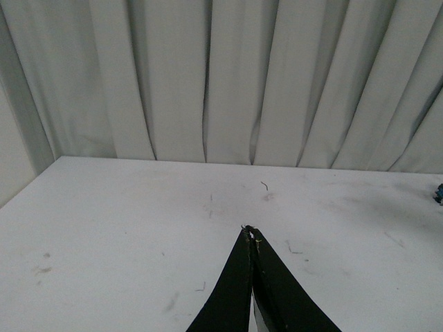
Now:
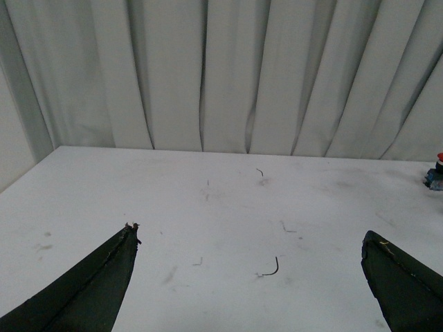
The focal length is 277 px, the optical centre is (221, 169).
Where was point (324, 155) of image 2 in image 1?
[331, 167]
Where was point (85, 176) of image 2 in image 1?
[86, 190]
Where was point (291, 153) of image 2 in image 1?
[297, 165]
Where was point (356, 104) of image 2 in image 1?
[365, 116]
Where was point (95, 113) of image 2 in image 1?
[96, 124]
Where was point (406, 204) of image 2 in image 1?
[416, 222]
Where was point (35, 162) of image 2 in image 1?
[35, 174]
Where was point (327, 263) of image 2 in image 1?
[334, 290]
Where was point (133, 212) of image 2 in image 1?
[135, 230]
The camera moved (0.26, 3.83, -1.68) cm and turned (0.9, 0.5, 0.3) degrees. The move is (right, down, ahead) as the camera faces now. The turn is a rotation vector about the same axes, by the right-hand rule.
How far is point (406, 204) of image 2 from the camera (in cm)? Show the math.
Same point in image 1: (416, 222)
Lens distortion: small
With the camera's turn undone = (416, 222) rotated by (-0.9, -0.5, -0.3) degrees = (413, 225)
Disparity in y = 225 - 204 = 21 px
Pixels from centre = 225 - 169 = 56 px
Depth = (focal length × move down - pixels from centre × move ahead) / disparity = (277 × 3.83 - 56 × (-1.68)) / 21 = (1060.91 - (-94.08)) / 21 = 1154.99 / 21 = 55.0 cm
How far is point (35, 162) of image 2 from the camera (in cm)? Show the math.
Same point in image 1: (35, 174)
Lens distortion: small
With the camera's turn undone = (35, 174) rotated by (-0.9, -0.5, -0.3) degrees = (31, 179)
Disparity in y = 179 - 162 = 17 px
Pixels from centre = 179 - 169 = 10 px
Depth = (focal length × move down - pixels from centre × move ahead) / disparity = (277 × 3.83 - 10 × (-1.68)) / 17 = (1060.91 - (-16.8)) / 17 = 1077.71 / 17 = 63.4 cm
